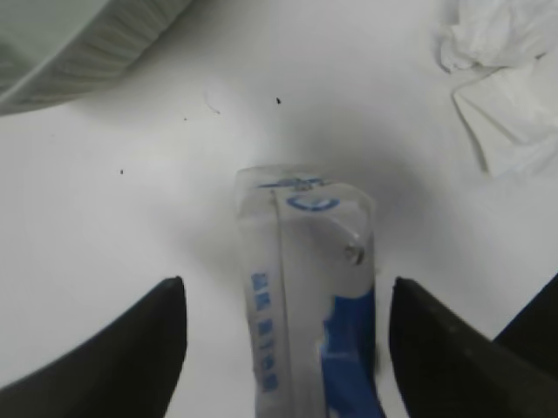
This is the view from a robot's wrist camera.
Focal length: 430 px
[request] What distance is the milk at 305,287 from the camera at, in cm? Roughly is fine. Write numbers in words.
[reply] Eleven centimetres.
